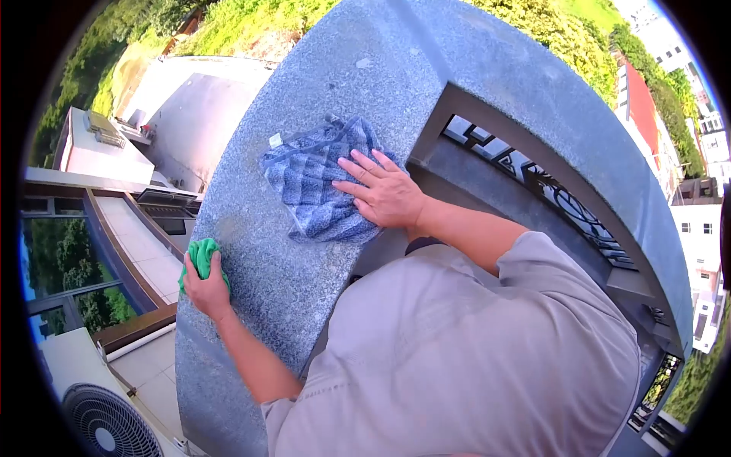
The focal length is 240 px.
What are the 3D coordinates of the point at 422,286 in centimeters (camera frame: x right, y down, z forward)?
(5.9, 6.5, 30.8)

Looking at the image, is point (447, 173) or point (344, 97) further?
point (447, 173)

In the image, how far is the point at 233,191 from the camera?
1.485 ft

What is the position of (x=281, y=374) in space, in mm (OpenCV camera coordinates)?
(-194, 273, 382)

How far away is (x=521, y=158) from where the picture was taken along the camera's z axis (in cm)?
102.9

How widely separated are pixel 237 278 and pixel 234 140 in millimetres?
326

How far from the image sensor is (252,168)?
0.45 meters

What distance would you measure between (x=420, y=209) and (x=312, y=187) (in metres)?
0.21

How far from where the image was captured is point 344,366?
0.819 feet

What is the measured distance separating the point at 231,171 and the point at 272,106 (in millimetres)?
180

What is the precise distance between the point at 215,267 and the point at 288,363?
0.910ft

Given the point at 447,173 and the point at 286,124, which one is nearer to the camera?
the point at 286,124

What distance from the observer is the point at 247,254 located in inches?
18.03

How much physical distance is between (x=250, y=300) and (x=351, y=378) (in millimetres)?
353

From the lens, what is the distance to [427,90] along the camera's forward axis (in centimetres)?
44.4

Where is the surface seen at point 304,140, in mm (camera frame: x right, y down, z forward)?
(-154, -204, 440)

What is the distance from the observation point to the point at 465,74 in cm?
43.8

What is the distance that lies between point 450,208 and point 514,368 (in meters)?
0.31

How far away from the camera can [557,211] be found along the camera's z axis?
1152 millimetres

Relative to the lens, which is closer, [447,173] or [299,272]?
[299,272]

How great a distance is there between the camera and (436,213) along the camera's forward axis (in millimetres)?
405
